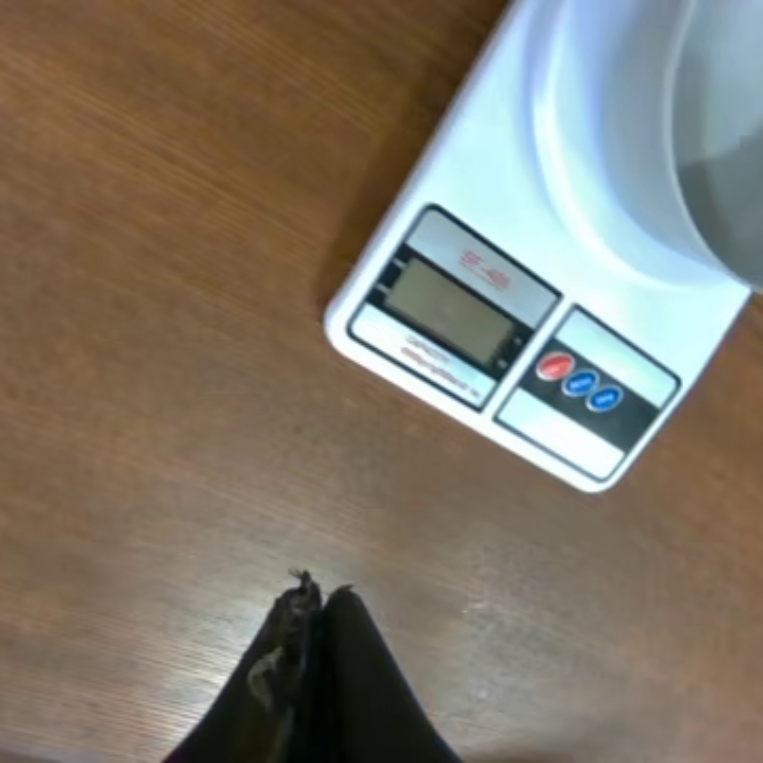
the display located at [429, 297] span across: 19 mm
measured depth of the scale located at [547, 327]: 267 mm
